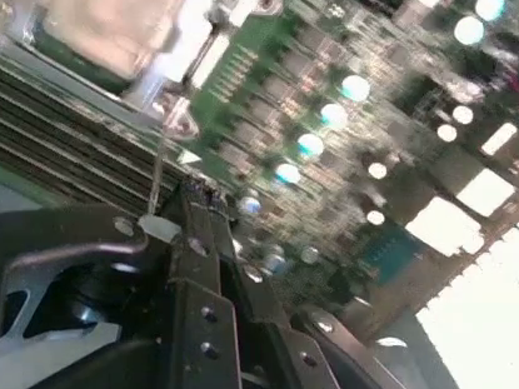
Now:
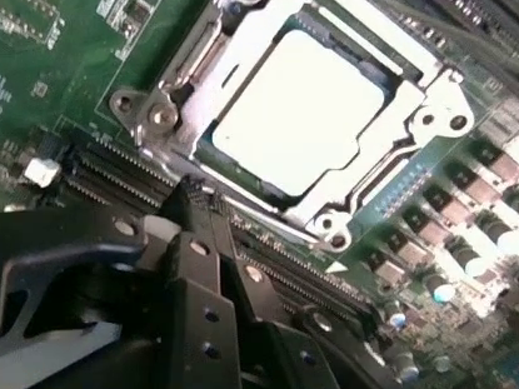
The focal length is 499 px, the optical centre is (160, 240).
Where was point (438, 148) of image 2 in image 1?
[254, 27]
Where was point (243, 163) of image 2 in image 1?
[75, 49]
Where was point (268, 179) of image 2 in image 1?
[101, 64]
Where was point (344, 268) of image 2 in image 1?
[197, 157]
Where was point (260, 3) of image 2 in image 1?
out of view
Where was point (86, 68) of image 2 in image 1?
out of view
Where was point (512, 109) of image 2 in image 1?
out of view
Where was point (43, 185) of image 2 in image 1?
out of view
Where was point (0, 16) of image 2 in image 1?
out of view
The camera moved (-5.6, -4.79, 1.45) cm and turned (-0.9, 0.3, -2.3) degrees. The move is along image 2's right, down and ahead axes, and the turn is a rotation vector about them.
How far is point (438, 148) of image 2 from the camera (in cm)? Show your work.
Match in image 1: (254, 27)
Lens distortion: small
Without the rotation = (254, 27) rotated by (0.9, -0.3, 2.3) degrees = (261, 22)
Disparity in x = 261 − 438 = -177 px
Pixels from centre = 261 − 160 = 101 px
Depth = (focal length × move right − pixels from centre × move ahead) / disparity = (499 × (-5.6) − 101 × 1.45) / (-177) = (-2794.4 − 146.45) / (-177) = -2940.85 / (-177) = 16.6 cm
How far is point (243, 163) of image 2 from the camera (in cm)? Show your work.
Match in image 1: (75, 49)
Lens distortion: small
Without the rotation = (75, 49) rotated by (0.9, -0.3, 2.3) degrees = (80, 36)
Disparity in x = 80 − 243 = -163 px
Pixels from centre = 80 − 160 = -80 px
Depth = (focal length × move right − pixels from centre × move ahead) / disparity = (499 × (-5.6) − (-80) × 1.45) / (-163) = (-2794.4 − (-116)) / (-163) = -2678.4 / (-163) = 16.4 cm
